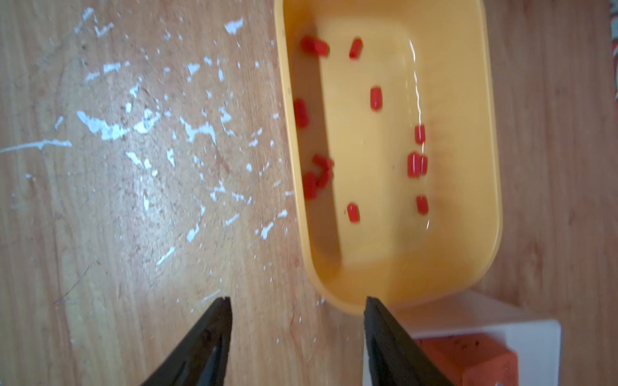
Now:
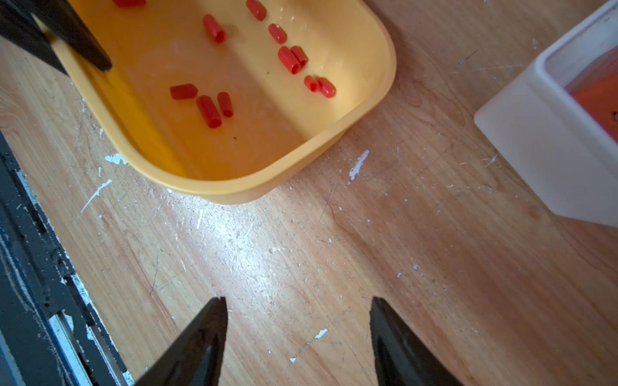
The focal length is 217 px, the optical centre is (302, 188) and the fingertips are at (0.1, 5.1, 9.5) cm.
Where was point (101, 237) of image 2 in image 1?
[14, 202]
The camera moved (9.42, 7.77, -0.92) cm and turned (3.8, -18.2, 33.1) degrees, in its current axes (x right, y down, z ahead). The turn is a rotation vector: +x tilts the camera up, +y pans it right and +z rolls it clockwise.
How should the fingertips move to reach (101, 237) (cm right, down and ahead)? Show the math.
Same point in image 1: (14, 202)
Lens distortion: small
Without the rotation = (14, 202) rotated by (-3.8, 18.2, -33.1) degrees = (185, 313)
Disparity in x = 185 - 101 = 84 px
Pixels from centre = 185 - 302 = -117 px
Depth = (focal length * move right - pixels from centre * move ahead) / disparity = (217 * 9.42 - (-117) * (-0.92)) / 84 = (2044.14 - 107.64) / 84 = 1936.5 / 84 = 23.1 cm
Right of the camera ≈ -21.5 cm
Down from the camera ≈ 4.9 cm
Offset = (right, down, depth) - fingertips = (-21.5, 4.9, 23.1) - (0.1, 5.1, 9.5) = (-21.6, -0.2, 13.6) cm
If I closed now, would that point be between the fingertips? no
